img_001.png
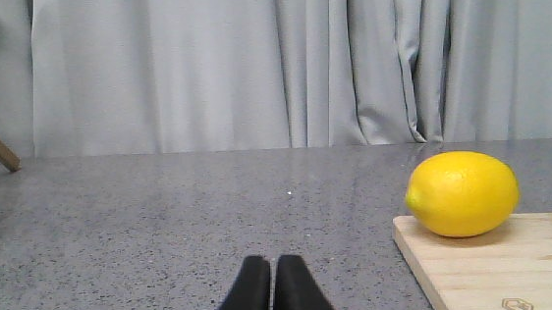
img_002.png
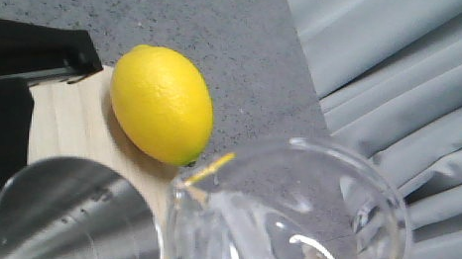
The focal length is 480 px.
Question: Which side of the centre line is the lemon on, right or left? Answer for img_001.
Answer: right

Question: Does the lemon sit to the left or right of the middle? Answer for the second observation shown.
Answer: left

